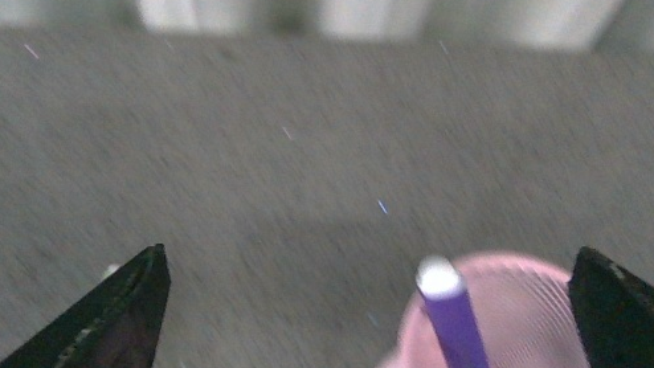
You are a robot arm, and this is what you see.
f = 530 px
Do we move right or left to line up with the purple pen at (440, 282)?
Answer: Right.
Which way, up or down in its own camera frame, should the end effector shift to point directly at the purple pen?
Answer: Down.
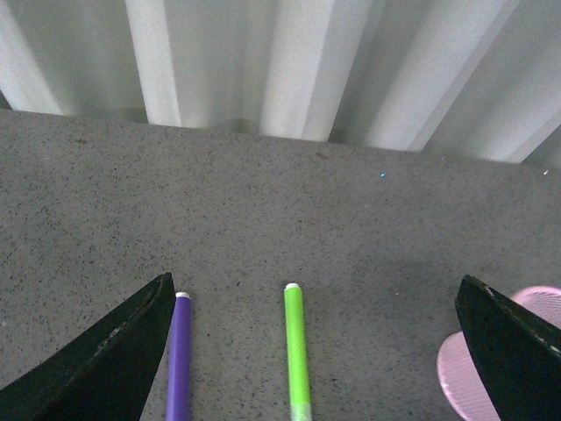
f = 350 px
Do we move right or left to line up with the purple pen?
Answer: Left.
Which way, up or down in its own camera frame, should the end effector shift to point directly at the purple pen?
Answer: Down.
